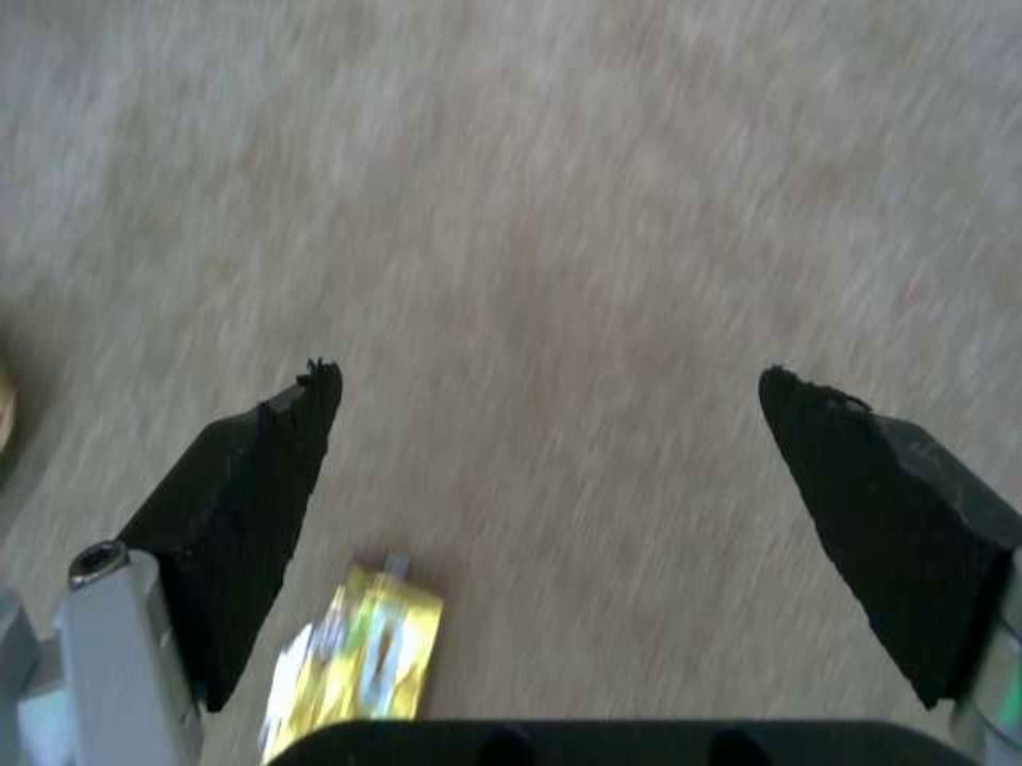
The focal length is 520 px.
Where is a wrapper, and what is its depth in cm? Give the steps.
Position in the image: (357, 660)
Opposite edges: (282, 650), (425, 685)
Size in pixels = √((425 − 282)² + (685 − 650)²) = 147 px
Physical size ≈ 7.0 cm
Depth = focal length × physical size / size in pixels = 520 × 7.0 / 147 = 24.8 cm
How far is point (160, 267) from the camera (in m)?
0.282
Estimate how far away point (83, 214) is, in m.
0.286
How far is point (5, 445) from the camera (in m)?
0.270
